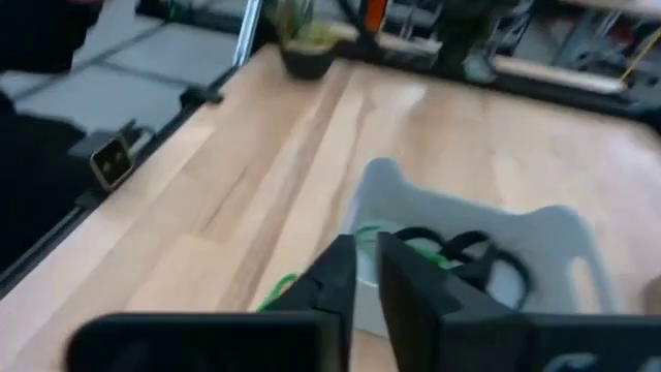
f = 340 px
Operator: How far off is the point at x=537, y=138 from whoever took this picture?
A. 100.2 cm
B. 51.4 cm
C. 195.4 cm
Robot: B.
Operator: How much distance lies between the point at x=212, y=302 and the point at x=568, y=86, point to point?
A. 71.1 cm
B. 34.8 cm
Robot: A.
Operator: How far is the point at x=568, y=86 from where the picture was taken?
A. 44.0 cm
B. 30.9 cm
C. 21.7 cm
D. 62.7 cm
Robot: D.
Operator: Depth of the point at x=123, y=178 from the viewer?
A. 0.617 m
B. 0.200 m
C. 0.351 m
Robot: C.
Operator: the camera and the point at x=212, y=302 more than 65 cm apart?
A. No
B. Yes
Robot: A.
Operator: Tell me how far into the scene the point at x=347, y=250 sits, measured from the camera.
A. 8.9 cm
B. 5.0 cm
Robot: A.
